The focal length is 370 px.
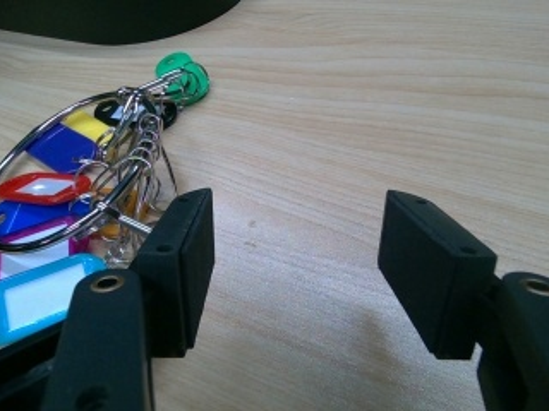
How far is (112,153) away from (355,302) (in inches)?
4.70

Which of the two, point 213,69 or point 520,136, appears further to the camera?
point 213,69

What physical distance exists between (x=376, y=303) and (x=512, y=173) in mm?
80

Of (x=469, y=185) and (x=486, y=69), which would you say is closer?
(x=469, y=185)

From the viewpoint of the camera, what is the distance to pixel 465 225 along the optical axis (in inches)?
5.37

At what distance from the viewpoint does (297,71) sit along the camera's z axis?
204mm

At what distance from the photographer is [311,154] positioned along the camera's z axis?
0.540ft

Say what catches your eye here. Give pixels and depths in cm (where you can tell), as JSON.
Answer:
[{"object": "green tag", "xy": [187, 77], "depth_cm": 19.2}, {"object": "key ring", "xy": [67, 180]}]

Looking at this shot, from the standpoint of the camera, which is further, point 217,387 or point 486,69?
point 486,69

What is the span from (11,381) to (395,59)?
21.0cm

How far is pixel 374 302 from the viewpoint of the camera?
0.122 meters

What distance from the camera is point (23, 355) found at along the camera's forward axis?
6.1cm

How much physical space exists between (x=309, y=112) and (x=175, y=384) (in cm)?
13.1

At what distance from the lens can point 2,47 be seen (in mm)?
254

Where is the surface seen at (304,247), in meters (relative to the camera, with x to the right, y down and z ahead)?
(0.011, 0.015, 0.137)

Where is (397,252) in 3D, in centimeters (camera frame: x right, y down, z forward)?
(3.0, 1.2, 9.2)

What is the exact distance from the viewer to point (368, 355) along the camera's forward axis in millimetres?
112

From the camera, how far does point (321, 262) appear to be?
0.433ft
